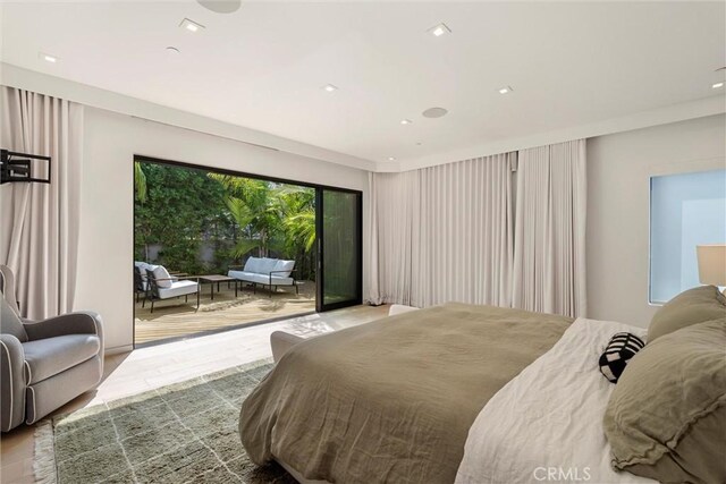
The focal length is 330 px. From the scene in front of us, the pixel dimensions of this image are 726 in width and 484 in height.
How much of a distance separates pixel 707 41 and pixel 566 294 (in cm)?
268

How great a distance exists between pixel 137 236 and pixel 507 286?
23.5 feet

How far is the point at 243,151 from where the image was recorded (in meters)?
4.37

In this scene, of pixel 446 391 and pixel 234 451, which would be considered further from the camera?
pixel 234 451

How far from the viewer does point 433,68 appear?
2676mm

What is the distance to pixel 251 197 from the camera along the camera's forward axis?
7.86 m

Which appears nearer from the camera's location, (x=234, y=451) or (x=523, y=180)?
(x=234, y=451)

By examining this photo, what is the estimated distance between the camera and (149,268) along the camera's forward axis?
17.8ft

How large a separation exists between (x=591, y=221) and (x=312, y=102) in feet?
11.6

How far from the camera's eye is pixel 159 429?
2066 millimetres

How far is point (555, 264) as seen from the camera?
4156 mm

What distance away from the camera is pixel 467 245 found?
16.5ft

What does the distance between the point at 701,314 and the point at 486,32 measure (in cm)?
198

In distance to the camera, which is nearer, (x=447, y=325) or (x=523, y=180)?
(x=447, y=325)

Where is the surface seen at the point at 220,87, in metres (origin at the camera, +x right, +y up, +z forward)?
(-1.30, 1.41, 3.04)

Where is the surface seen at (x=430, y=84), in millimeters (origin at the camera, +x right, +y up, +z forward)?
(600, 1401, 2955)

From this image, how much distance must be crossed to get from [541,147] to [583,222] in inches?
43.2

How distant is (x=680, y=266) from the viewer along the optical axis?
3.55m

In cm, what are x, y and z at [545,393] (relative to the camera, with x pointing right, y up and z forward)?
(67, -56, 122)

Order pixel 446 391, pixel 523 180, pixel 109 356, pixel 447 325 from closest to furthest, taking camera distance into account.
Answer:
pixel 446 391 < pixel 447 325 < pixel 109 356 < pixel 523 180

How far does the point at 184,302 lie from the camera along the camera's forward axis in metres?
6.23

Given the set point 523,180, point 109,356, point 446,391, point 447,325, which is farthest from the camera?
point 523,180

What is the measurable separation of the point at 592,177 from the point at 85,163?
5.53m
